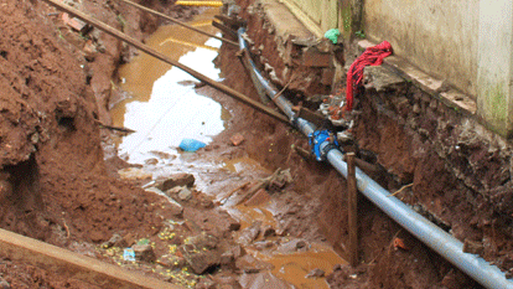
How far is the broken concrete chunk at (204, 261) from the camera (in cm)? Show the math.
Opposite edges: (184, 258), (221, 258)
Physical size ≈ 24.3 cm
Size in the image = 221 - 184 = 37 px
Focal length ≈ 820 px
Distance = focal length × physical size / size in the image = 820 × 24.3 / 37 = 538.5 cm
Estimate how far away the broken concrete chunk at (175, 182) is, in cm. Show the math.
Opposite edges: (155, 184), (194, 178)
Physical size ≈ 35.0 cm
Size in the image = √((194 - 155)² + (184 - 178)²) = 39 px
Distance = focal length × physical size / size in the image = 820 × 35.0 / 39 = 735.9 cm
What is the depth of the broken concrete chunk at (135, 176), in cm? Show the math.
Opposite edges: (117, 171), (152, 176)
Physical size ≈ 33.3 cm
Size in the image = √((152 - 117)² + (176 - 171)²) = 35 px
Distance = focal length × physical size / size in the image = 820 × 33.3 / 35 = 780.2 cm
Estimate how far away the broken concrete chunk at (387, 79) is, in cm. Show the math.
Opposite edges: (363, 84), (405, 80)
Physical size ≈ 31.7 cm
Size in the image = √((405 - 363)² + (84 - 80)²) = 42 px
Distance = focal length × physical size / size in the image = 820 × 31.7 / 42 = 618.9 cm
